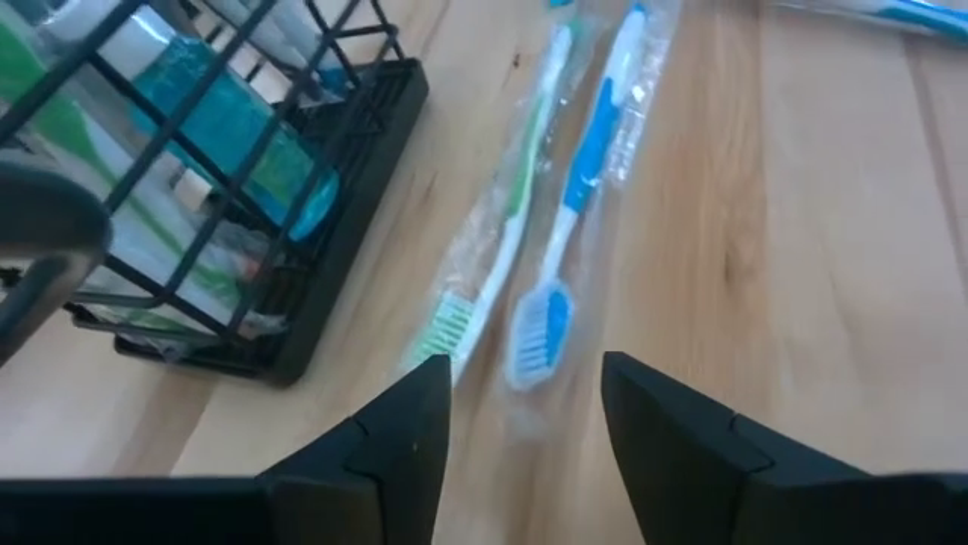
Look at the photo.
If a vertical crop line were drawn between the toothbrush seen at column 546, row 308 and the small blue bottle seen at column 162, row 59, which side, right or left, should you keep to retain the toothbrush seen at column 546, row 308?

right

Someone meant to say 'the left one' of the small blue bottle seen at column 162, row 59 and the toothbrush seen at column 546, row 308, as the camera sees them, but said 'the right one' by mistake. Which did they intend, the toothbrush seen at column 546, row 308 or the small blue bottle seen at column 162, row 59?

the small blue bottle

